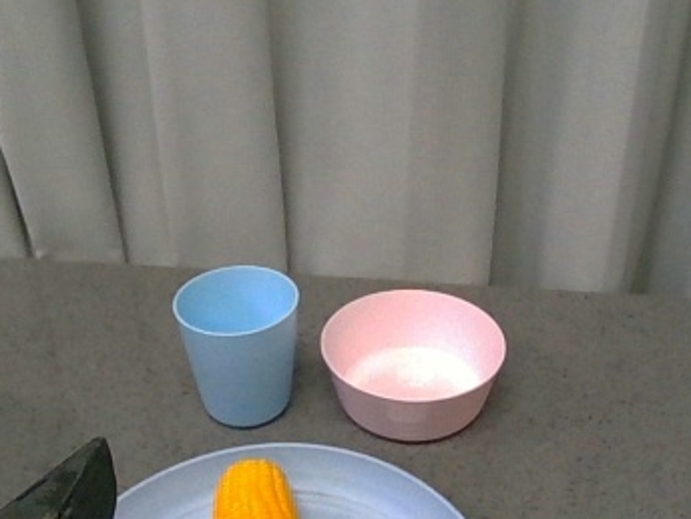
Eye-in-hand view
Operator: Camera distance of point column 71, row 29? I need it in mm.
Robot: 591 millimetres or so.
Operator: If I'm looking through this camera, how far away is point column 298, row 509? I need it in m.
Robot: It's about 0.438 metres away.
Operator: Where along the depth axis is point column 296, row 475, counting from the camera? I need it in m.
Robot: Depth: 0.450 metres.
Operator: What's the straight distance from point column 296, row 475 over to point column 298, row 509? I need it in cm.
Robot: Roughly 2.0 centimetres.
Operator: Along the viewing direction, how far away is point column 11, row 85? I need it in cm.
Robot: 59.5 centimetres.
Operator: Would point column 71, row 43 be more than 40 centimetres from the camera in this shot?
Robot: Yes.
